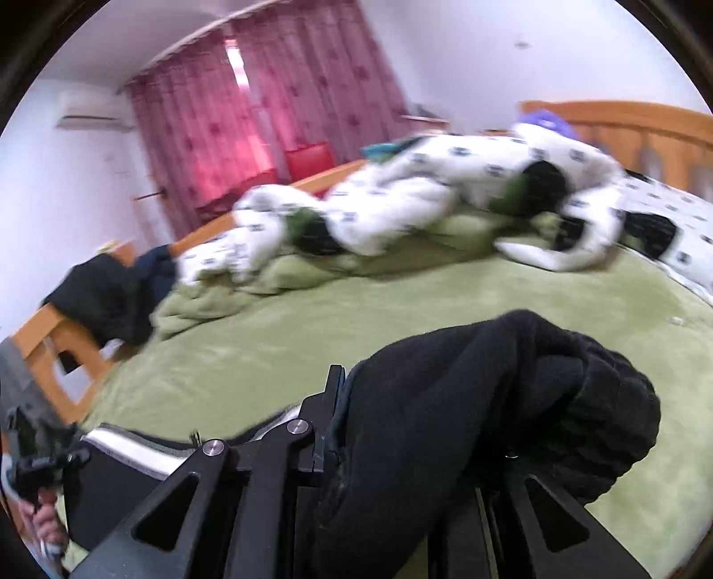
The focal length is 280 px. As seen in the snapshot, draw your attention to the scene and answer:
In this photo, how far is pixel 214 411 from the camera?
424 millimetres

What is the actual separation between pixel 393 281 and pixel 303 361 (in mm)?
278

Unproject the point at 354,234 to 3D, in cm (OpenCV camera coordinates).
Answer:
(-1.5, -15.0, 59.0)

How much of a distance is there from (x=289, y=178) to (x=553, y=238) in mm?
2093

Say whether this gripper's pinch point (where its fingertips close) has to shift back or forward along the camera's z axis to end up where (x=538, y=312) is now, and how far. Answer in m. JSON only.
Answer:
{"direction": "forward", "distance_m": 0.254}

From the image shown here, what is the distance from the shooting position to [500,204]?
0.500 m

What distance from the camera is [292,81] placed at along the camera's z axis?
5.600ft

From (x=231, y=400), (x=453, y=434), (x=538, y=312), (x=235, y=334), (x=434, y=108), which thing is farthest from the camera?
(x=434, y=108)

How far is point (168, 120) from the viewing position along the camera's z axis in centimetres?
160.1

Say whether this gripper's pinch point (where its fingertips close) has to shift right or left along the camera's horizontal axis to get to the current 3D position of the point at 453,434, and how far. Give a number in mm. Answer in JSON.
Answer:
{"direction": "right", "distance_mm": 22}

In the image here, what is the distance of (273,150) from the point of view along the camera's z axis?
1967 millimetres

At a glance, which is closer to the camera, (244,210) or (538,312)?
(538,312)

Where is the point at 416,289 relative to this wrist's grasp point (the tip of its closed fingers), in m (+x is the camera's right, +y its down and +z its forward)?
(0.114, -0.065, 0.435)

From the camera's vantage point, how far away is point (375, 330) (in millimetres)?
492

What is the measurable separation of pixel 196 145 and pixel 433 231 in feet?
7.738

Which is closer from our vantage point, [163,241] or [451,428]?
[451,428]

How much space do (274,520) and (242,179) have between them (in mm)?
2488

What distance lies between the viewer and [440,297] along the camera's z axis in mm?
514

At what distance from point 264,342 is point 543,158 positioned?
0.709m

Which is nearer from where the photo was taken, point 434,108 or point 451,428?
point 451,428

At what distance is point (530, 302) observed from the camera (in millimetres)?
410

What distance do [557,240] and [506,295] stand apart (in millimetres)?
165

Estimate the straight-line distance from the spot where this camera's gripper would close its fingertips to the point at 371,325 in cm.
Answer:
37.8

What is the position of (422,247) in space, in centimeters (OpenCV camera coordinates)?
(14.2, -12.9, 62.3)

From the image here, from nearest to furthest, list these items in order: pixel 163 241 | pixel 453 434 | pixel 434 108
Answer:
pixel 453 434 < pixel 434 108 < pixel 163 241

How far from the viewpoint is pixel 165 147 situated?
1720 millimetres

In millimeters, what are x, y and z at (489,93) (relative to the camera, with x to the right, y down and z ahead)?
(753, -1230, 1131)
